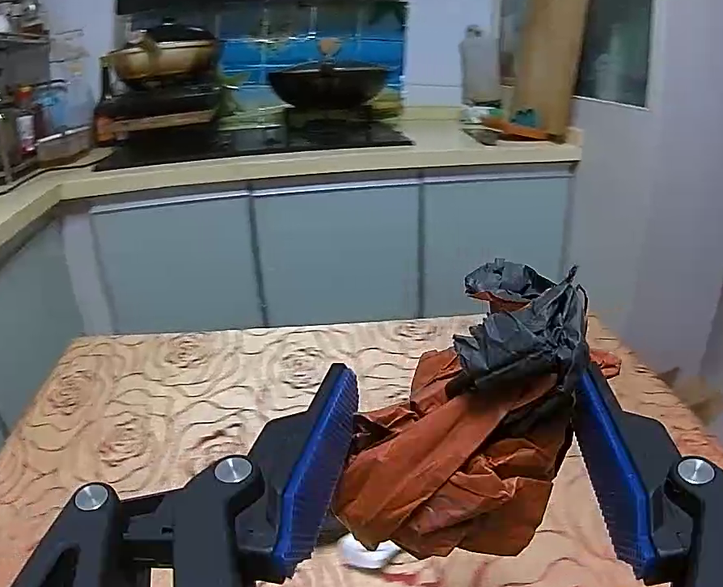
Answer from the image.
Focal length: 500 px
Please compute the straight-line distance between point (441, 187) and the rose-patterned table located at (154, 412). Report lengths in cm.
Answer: 79.0 cm.
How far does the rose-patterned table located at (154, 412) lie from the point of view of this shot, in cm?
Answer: 43.9 cm.
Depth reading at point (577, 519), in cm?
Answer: 30.4 cm.
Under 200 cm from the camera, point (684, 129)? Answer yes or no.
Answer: Yes.
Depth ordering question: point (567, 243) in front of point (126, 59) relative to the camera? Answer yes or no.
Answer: No.
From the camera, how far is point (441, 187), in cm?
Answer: 104.6 cm.
